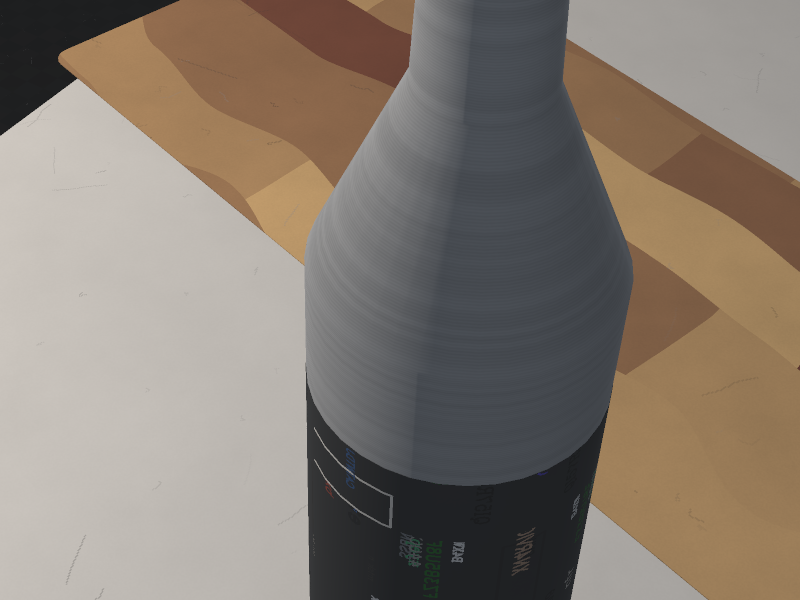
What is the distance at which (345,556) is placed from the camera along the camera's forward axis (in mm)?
381

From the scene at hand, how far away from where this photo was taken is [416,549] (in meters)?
0.362

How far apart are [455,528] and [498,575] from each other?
0.024 meters

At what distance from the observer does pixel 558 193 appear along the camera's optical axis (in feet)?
1.011

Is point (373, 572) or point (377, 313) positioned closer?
point (377, 313)

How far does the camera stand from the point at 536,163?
0.303 m

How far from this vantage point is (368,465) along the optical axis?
34.8cm

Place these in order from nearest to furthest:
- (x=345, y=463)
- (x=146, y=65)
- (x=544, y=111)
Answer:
(x=544, y=111) < (x=345, y=463) < (x=146, y=65)

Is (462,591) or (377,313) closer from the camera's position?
(377,313)

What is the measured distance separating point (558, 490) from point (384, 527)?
0.043 meters

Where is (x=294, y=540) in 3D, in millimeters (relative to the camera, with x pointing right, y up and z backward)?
(-36, -83, -513)

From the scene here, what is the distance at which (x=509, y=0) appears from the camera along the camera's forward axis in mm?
278

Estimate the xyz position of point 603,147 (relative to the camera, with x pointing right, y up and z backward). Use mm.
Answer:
(92, 69, -672)

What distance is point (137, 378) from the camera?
56.4 centimetres

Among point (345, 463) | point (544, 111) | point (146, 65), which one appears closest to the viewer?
point (544, 111)

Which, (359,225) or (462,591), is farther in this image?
(462,591)

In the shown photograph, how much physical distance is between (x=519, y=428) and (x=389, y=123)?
74 mm

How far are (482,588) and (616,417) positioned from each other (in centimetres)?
19.7

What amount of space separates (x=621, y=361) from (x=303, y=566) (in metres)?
0.154

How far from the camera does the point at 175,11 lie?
73.8cm

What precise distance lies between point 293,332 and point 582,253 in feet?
0.918

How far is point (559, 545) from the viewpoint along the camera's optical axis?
0.377m

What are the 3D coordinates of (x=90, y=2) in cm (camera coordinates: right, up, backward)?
(-49.1, 47.2, -236.1)
